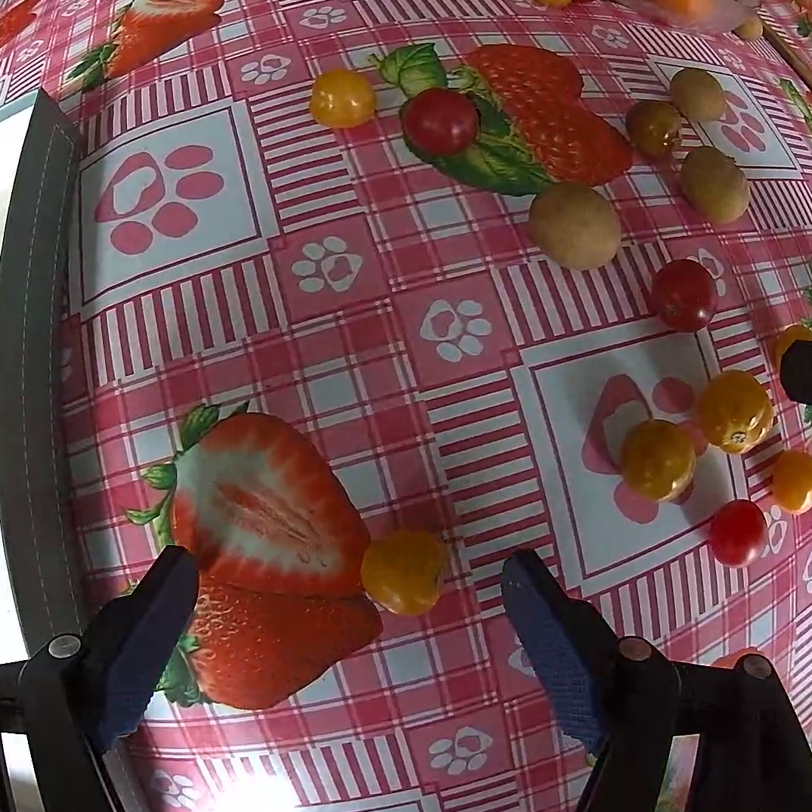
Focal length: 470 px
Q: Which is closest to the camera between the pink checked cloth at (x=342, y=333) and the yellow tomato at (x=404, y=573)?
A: the yellow tomato
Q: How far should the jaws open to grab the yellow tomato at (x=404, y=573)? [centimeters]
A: 2.0 cm
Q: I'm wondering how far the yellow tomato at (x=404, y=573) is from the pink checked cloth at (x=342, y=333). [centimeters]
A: 6.5 cm
